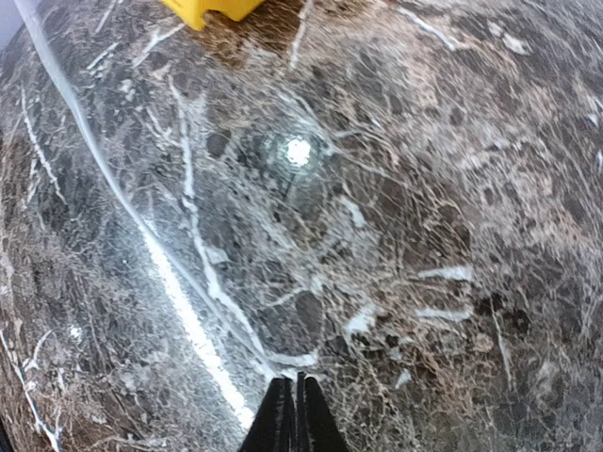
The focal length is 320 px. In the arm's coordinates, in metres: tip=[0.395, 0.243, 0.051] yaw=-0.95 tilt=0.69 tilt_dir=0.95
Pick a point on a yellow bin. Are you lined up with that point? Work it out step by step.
Yellow bin: pixel (233, 11)
Spot straight below the gripper: (317, 364)
Error right in the picture ≈ -0.045 m
Error up in the picture ≈ 0.197 m
Picture right, in the arm's axes = (cos(yaw), sin(yaw)) = (cos(-0.95), sin(-0.95)) = (0.582, -0.813)
Picture up, in the arm's axes = (-sin(yaw), cos(yaw)) = (0.813, 0.582)
Move = error right × picture right + error up × picture up = -0.045 × (0.582, -0.813) + 0.197 × (0.813, 0.582) = (0.134, 0.151) m
Target = tip + move = (0.395, 0.243) + (0.134, 0.151) = (0.529, 0.394) m
Distance to move = √(0.134² + 0.151²) = 0.202 m
Lined up (within 0.02 m)? 0.202 ≥ 0.02, so no
